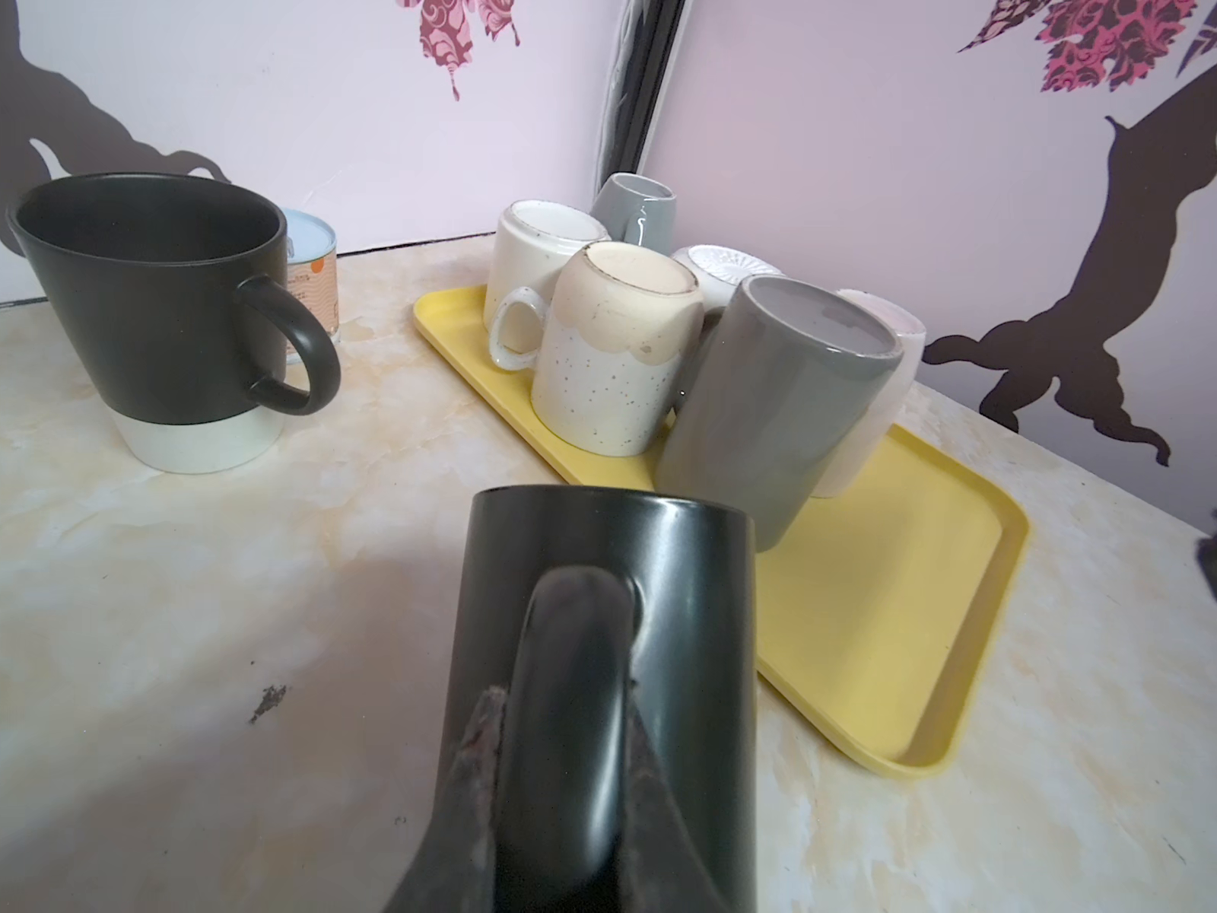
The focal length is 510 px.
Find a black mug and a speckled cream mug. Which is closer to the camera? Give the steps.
Black mug: at (178, 283), depth ≈ 18.1 cm
Speckled cream mug: at (620, 318), depth ≈ 26.2 cm
Comparison: 18.1 < 26.2
Closer: black mug
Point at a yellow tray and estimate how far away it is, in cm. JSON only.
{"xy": [883, 581], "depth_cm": 28.2}
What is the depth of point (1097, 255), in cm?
44.4
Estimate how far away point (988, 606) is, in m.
0.279
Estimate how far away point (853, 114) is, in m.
0.527
